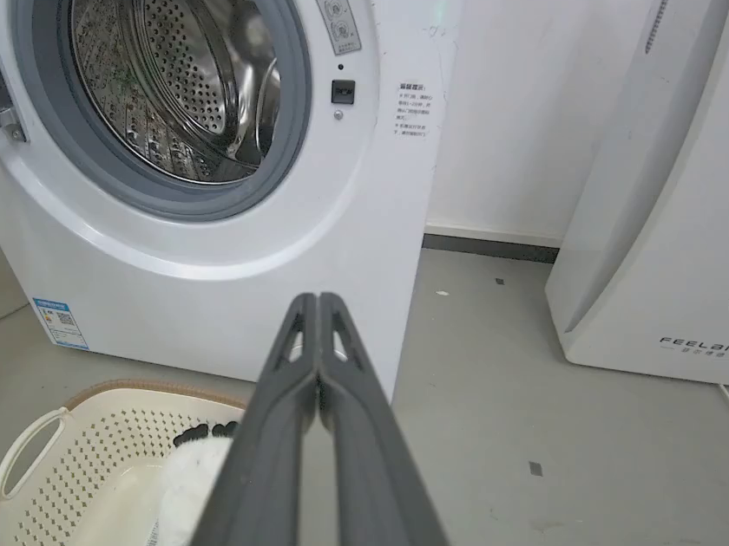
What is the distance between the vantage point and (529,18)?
0.79 m

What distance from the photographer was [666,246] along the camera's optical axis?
0.62m

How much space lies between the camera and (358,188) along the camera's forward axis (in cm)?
45.0

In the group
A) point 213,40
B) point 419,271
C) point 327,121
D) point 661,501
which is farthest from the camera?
point 419,271

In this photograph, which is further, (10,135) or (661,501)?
(661,501)

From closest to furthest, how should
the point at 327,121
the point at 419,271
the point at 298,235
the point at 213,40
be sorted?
the point at 327,121, the point at 298,235, the point at 213,40, the point at 419,271

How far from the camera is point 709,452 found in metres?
0.68

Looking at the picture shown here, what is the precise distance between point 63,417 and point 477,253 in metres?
0.92

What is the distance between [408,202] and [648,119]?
1.262 ft

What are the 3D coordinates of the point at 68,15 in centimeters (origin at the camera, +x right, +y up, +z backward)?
(-34.4, 30.3, -45.3)

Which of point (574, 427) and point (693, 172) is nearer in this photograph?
point (693, 172)

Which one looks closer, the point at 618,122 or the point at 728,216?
the point at 728,216

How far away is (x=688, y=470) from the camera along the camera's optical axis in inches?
25.82

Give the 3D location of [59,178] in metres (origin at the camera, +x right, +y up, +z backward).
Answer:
(-0.397, 0.126, -0.510)

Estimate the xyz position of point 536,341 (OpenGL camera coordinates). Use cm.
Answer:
(32.3, -13.1, -85.2)

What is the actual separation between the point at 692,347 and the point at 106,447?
2.932ft

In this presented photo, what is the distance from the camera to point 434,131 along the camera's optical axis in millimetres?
407

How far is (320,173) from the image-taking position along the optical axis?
0.47 metres

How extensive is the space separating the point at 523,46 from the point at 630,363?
59.2cm

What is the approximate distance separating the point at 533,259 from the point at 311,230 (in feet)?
2.40

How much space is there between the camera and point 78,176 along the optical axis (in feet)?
1.66

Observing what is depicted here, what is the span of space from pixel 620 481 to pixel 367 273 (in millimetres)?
479

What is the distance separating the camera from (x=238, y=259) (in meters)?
0.54
